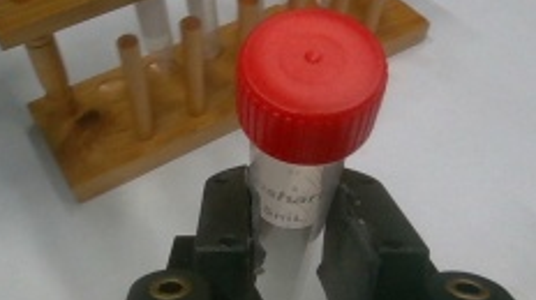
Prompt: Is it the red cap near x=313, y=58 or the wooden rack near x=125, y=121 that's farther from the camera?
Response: wooden rack

